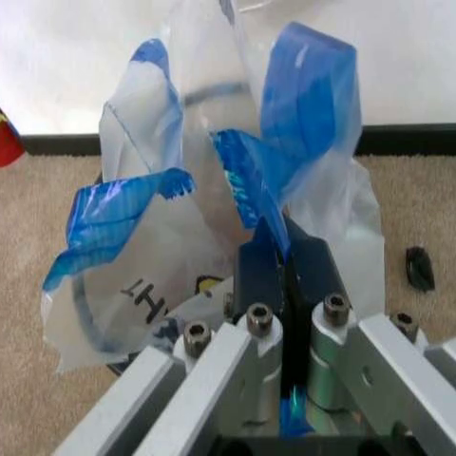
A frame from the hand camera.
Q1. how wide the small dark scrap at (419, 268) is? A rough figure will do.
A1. Roughly 3 cm.

